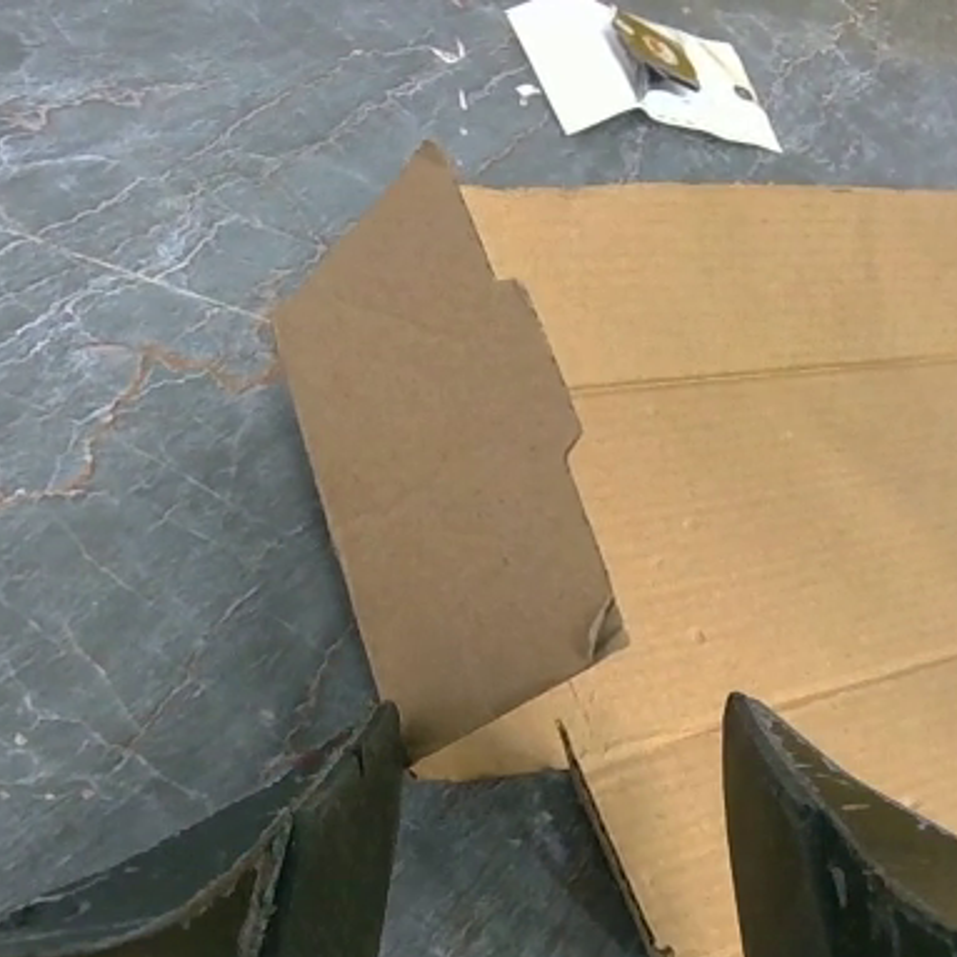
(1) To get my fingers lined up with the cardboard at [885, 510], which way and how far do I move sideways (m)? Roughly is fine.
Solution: Something like 0.09 m right.
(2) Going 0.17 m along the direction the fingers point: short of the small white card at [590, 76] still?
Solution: Yes.
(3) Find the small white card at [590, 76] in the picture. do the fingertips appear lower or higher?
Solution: The fingertips are lower in the picture.
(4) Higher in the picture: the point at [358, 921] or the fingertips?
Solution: In the picture, the fingertips appear higher than the point at [358, 921].
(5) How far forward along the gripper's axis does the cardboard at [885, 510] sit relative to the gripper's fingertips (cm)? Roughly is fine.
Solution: 11 cm forward.
